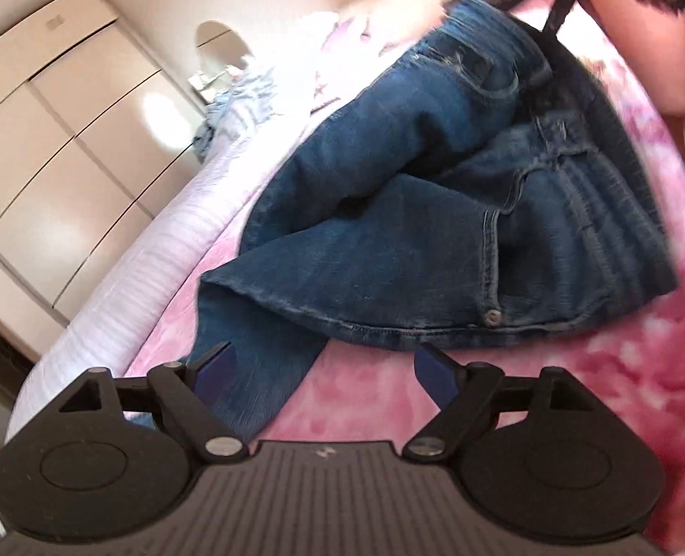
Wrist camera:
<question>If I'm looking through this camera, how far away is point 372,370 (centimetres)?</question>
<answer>23.2 cm</answer>
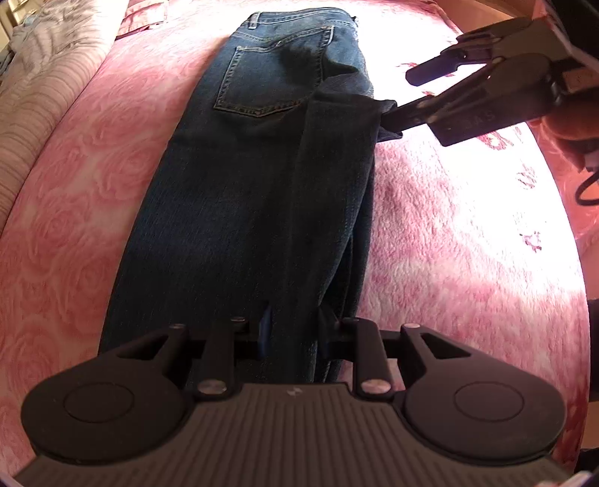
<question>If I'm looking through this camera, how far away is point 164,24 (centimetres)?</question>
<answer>51.0 cm</answer>
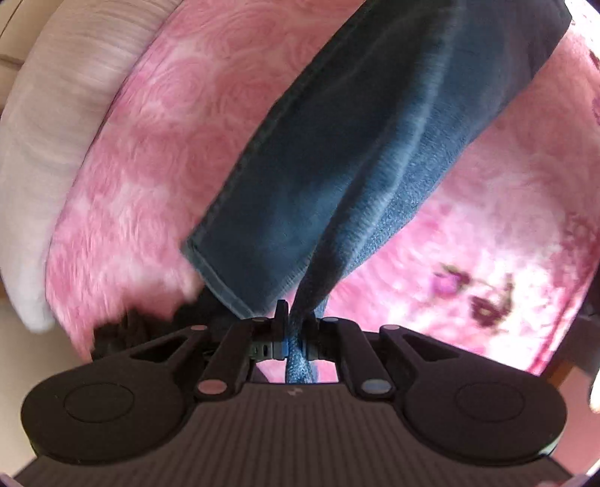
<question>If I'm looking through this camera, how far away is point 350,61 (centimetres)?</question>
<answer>26.0 cm</answer>
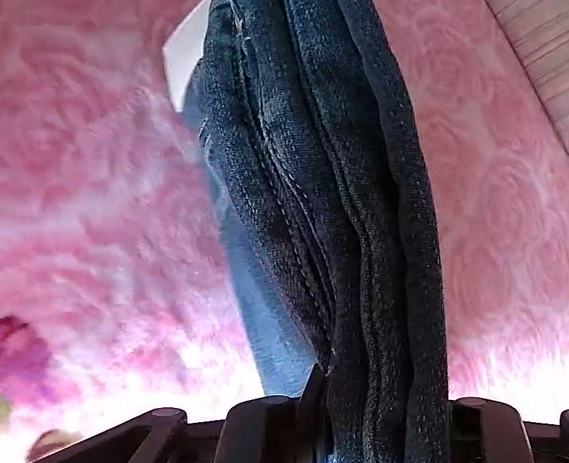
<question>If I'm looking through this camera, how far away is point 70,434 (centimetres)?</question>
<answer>26.8 cm</answer>
